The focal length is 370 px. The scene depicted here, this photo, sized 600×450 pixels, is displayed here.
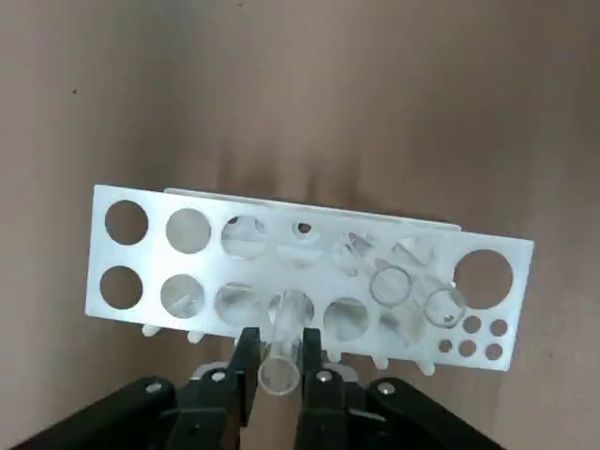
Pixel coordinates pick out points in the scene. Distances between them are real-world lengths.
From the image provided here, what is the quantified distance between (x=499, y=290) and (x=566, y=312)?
0.06 m

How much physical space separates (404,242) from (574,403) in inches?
9.17

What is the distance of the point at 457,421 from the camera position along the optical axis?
89mm

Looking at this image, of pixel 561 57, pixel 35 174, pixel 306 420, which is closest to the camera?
pixel 306 420

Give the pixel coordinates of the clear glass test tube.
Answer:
(282, 352)

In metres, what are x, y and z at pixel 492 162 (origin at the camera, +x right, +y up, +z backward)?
(0.141, 0.050, -0.267)

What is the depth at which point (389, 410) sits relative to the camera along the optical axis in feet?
0.31

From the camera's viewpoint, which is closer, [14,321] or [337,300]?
[337,300]

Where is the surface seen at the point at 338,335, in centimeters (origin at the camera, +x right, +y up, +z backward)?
(1.9, -5.5, -18.9)

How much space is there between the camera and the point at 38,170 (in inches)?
10.99

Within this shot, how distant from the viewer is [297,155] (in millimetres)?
271

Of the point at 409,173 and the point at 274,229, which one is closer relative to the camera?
the point at 274,229

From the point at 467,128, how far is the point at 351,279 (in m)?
0.16

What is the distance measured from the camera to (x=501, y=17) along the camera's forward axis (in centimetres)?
25.7

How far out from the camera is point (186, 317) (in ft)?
0.61

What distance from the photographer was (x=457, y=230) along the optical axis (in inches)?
10.42

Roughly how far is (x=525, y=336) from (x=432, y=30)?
24.1 centimetres

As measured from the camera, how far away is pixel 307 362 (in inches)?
4.68
